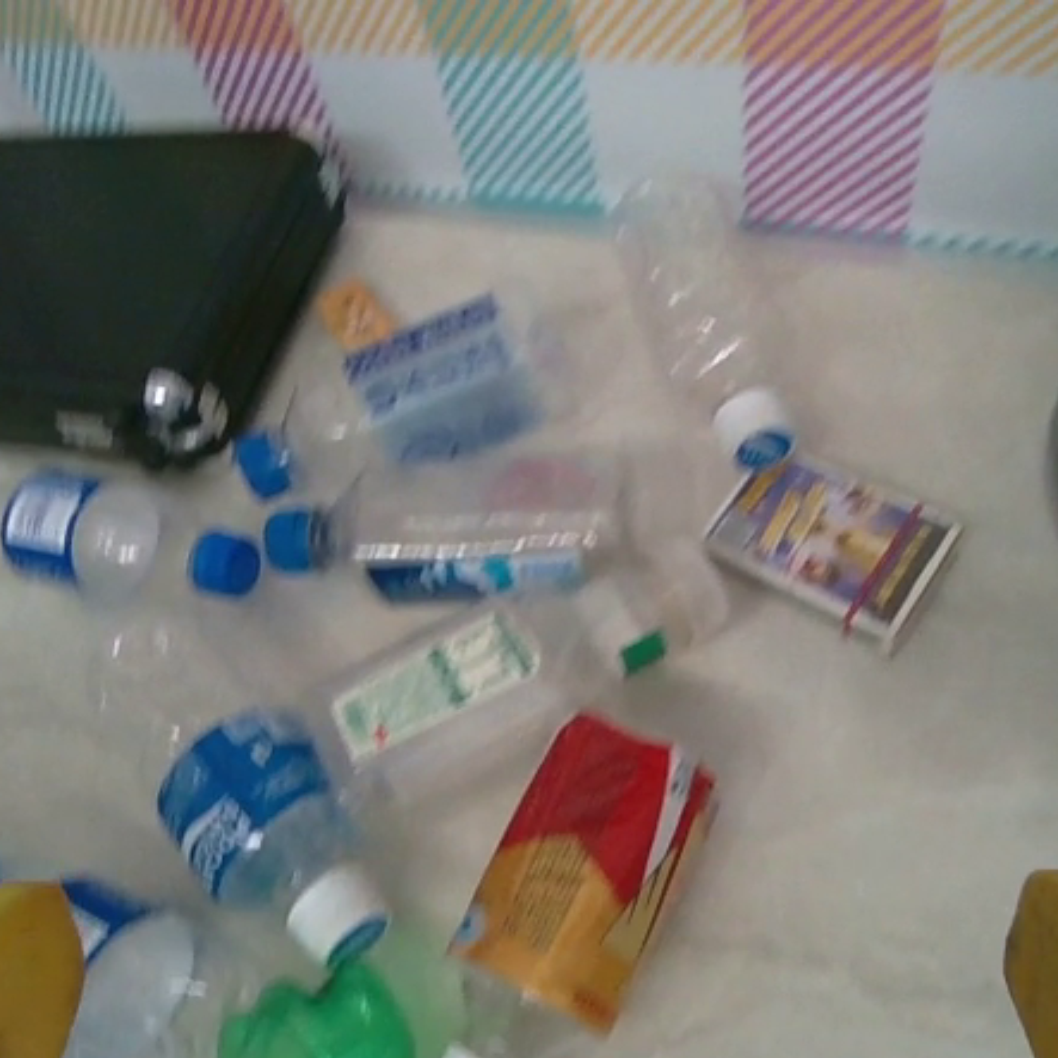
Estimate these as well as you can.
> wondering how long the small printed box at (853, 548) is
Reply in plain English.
I'd guess 87 mm.
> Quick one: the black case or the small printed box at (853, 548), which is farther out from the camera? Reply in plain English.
The black case, by depth.
